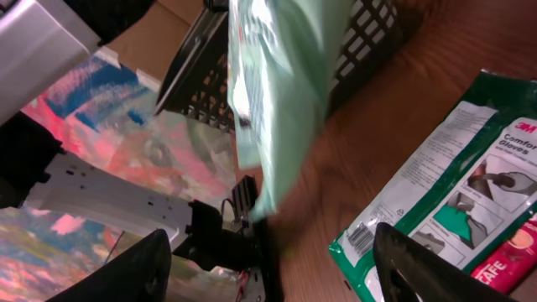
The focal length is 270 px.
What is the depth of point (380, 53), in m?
0.464
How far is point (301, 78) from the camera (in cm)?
6.5
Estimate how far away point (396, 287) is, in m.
0.082
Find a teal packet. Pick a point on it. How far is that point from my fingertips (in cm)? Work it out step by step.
Where the fingertips would meet: pixel (265, 249), depth ≈ 9.5 cm
Teal packet: pixel (456, 200), depth ≈ 27.9 cm
Ahead = object depth - fingertip depth = 27.9 - 9.5 = 18.4 cm
Right of the fingertips ≈ 19.6 cm
Down from the fingertips ≈ 1.7 cm
Total distance = √(ahead² + right² + down²) = √(18.4² + 19.6² + 1.7²) = 26.9 cm
